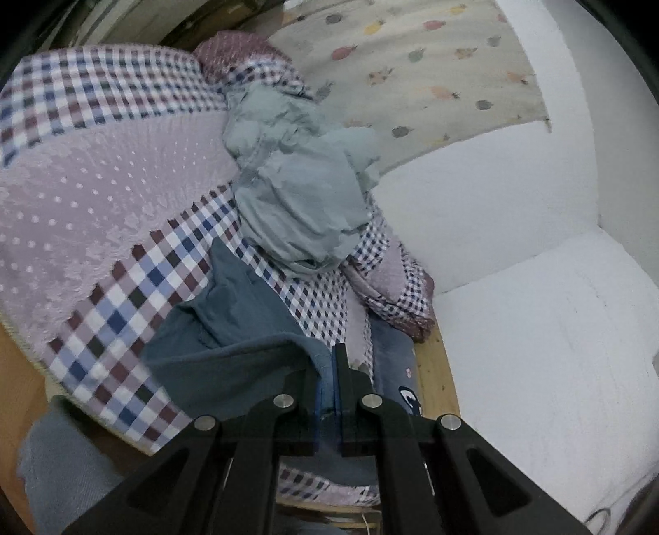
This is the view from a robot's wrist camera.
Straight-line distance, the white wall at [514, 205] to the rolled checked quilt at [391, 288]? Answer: 113.4 cm.
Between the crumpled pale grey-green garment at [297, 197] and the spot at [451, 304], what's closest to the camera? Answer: The crumpled pale grey-green garment at [297, 197].
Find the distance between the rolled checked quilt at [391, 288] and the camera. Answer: 126.2 cm.
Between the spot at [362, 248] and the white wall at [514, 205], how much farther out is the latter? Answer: 21.8 cm.
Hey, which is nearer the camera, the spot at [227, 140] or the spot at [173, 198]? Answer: The spot at [173, 198].
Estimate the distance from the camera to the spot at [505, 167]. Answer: 118.7 cm.
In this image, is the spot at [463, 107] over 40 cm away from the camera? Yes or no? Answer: Yes.
